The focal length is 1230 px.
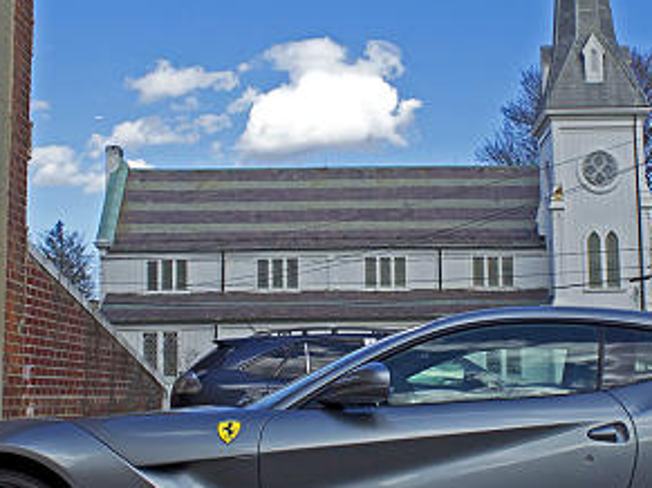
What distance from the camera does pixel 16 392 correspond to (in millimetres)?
9543

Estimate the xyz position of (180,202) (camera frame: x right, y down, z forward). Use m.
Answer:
(-7.35, -2.11, 63.10)

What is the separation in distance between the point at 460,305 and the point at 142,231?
16.3m

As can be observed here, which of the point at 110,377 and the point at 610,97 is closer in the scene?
the point at 110,377

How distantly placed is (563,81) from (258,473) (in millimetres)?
52843

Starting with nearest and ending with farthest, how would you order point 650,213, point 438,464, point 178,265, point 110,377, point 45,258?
1. point 438,464
2. point 45,258
3. point 110,377
4. point 650,213
5. point 178,265

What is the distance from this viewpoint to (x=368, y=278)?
199 ft

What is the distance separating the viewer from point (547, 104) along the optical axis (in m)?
54.5

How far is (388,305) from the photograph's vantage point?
191ft

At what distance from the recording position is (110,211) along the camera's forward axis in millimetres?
61715

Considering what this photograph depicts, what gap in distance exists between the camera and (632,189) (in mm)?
54725

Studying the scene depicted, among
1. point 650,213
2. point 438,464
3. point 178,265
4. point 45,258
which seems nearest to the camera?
point 438,464

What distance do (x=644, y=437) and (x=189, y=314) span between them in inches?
2149

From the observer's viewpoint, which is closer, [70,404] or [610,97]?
[70,404]

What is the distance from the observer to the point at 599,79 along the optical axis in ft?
181

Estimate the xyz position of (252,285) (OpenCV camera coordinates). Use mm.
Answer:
(-3574, 2013, 60479)

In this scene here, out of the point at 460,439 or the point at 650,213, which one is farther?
the point at 650,213

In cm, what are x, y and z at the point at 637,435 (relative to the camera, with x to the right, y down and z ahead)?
(110, 68, 429)

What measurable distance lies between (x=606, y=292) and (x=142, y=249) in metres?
22.5

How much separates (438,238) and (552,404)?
56.0 meters

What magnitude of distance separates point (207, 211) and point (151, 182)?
3.61m

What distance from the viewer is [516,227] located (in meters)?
59.8

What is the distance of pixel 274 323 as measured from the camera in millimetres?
57234
